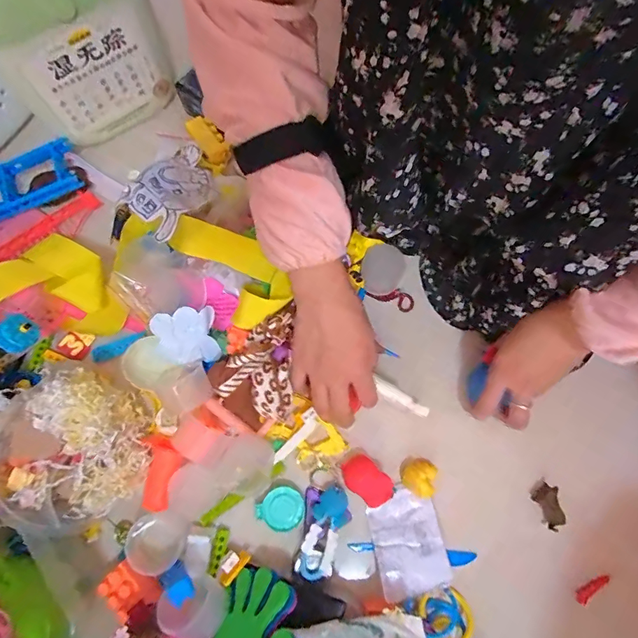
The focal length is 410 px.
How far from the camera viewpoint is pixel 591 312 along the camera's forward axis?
304 mm

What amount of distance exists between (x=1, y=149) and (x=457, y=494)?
732 millimetres

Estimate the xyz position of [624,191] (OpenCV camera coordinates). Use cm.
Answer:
(17.2, -7.2, 23.0)

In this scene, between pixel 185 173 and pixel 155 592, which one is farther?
pixel 185 173

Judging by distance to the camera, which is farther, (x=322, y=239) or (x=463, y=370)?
(x=463, y=370)

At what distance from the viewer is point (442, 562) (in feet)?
1.314

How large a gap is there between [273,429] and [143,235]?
0.859 feet

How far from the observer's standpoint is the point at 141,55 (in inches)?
18.00

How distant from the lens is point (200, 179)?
476mm

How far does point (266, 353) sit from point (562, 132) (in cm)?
28.5

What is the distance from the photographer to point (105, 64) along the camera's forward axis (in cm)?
43.9

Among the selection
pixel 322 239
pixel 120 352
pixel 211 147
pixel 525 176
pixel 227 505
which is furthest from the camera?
pixel 211 147

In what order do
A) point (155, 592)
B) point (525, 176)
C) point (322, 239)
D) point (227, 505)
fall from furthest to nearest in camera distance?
point (227, 505) > point (155, 592) > point (322, 239) > point (525, 176)

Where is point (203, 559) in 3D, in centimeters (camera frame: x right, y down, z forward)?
(-11.2, 23.2, 39.4)

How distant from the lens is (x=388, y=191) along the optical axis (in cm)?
32.1

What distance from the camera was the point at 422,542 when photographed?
40.6 centimetres

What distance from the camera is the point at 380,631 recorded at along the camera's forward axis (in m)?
0.347

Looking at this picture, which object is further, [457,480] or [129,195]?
[457,480]

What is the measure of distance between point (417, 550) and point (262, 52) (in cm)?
44.8

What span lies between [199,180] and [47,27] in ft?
0.604

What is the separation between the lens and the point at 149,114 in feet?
1.711

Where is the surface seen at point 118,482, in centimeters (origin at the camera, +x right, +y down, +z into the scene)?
(-18.5, 15.0, 37.6)

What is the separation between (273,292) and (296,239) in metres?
0.091
